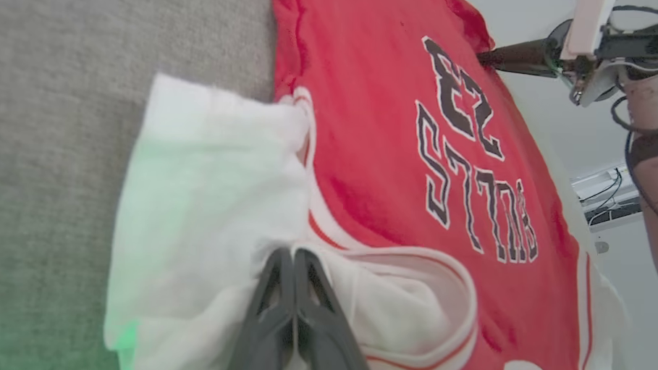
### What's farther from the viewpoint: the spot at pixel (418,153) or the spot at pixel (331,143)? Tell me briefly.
The farther one is the spot at pixel (418,153).

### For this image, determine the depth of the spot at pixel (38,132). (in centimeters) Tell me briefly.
Maybe 7.8 cm.

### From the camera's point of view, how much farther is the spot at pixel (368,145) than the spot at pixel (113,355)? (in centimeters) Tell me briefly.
Around 7.4 cm deeper.

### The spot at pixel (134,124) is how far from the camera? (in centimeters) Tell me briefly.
That's 9.3 cm.

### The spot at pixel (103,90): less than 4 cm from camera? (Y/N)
N.

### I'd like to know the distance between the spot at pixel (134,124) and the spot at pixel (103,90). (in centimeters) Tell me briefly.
Best guess: 1.2 cm.

